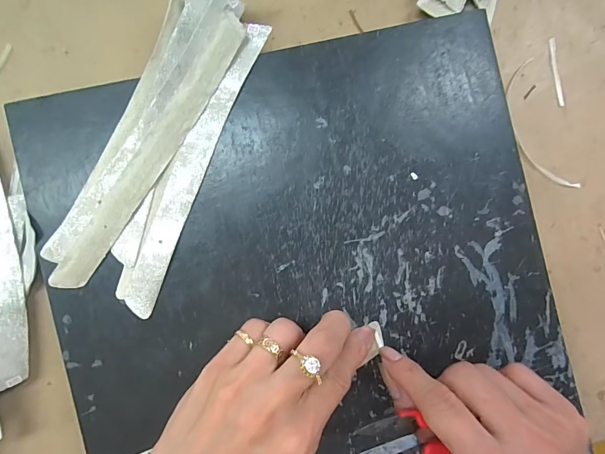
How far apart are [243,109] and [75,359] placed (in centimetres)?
18.7

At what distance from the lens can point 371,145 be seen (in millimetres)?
222

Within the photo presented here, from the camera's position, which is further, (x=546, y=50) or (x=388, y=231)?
(x=546, y=50)

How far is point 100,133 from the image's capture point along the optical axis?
0.220 metres

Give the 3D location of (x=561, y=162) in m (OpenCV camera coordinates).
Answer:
(0.184, -0.045, 0.247)

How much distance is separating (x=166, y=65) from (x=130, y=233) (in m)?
0.102

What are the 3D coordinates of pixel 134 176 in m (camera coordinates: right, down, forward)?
(-0.100, -0.030, 0.208)

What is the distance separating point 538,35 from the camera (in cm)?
24.8

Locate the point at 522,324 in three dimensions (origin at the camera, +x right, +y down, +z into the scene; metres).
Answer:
(0.140, 0.062, 0.222)

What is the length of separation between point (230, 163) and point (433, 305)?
15.7 cm

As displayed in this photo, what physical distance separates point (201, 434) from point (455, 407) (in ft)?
0.409

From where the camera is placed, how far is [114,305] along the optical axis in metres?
0.216

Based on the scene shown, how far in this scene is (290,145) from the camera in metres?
0.221

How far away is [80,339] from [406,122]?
0.807ft

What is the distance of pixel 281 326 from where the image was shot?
0.188 meters

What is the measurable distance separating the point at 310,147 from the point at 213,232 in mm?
81

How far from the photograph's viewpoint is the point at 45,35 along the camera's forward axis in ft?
0.775

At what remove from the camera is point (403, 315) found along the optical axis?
221 millimetres

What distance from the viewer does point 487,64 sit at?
8.83 inches

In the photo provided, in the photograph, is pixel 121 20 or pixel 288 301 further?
pixel 121 20

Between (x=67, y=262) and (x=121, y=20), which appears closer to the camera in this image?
(x=67, y=262)
